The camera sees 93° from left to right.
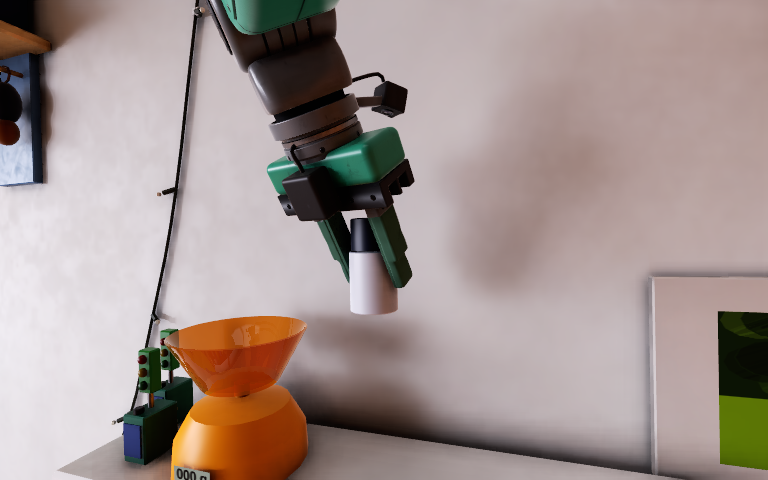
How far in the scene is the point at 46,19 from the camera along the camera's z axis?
61.9 cm

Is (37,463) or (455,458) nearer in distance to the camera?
(455,458)

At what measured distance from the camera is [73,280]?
0.61 meters

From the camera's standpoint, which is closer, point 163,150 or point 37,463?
point 163,150

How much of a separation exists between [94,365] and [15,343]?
19.8 cm

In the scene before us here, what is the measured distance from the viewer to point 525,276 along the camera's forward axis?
15.61 inches

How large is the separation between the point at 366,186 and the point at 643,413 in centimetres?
35.7

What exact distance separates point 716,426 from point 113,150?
0.83 m

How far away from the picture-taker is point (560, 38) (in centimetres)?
38.2

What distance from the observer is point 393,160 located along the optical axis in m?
0.27

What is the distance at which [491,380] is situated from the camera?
0.41 metres

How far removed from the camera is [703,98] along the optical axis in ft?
1.14

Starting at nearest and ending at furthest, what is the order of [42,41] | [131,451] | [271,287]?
[131,451] < [271,287] < [42,41]

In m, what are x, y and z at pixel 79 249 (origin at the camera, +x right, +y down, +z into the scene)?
(-0.500, 0.016, 0.604)

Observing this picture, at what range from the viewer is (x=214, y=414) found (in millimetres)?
359

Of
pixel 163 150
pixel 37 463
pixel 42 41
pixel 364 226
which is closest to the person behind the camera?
pixel 364 226

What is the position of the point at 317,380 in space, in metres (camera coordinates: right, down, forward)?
(-0.086, 0.181, 0.475)

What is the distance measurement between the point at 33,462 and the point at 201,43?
77.1cm

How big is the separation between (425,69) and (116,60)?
493 mm

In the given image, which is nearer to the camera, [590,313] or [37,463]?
[590,313]

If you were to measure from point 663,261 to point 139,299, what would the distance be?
26.92 inches

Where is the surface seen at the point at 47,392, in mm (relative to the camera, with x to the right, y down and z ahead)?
(-579, 263, 634)

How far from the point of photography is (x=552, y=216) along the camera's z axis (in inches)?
15.25
